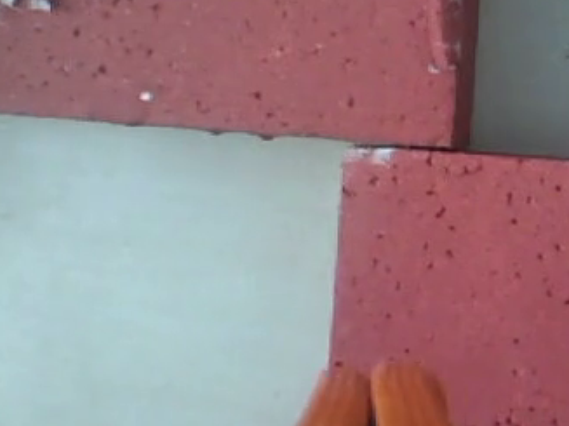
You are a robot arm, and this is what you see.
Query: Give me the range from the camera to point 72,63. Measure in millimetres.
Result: 206 millimetres
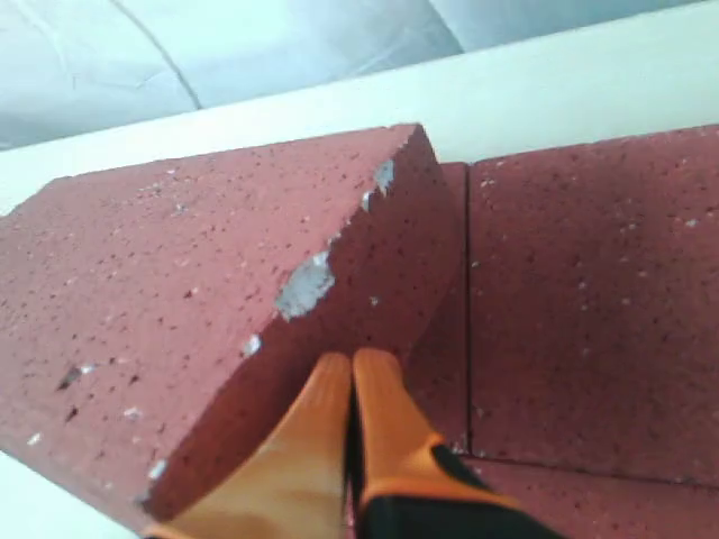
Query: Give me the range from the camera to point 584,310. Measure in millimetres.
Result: 193 millimetres
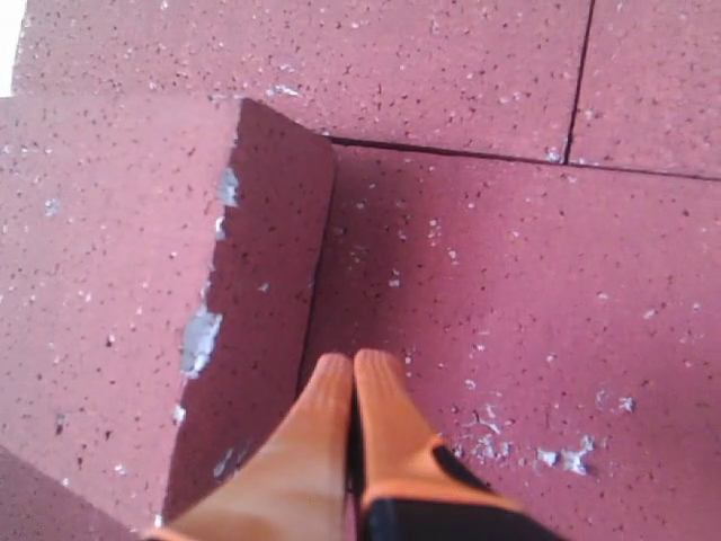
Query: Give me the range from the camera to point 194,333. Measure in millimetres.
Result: 151 millimetres
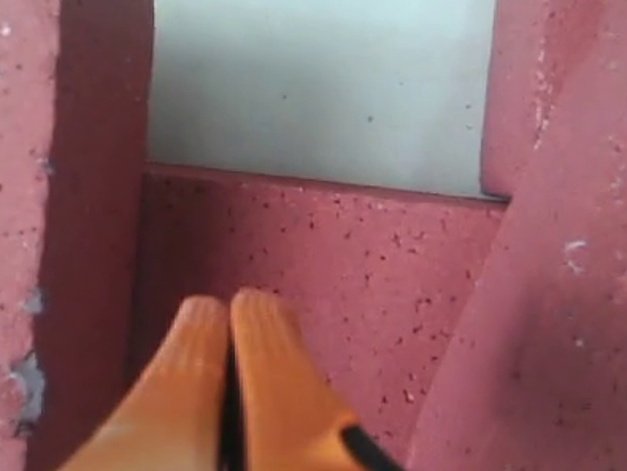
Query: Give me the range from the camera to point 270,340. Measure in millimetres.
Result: 102 millimetres
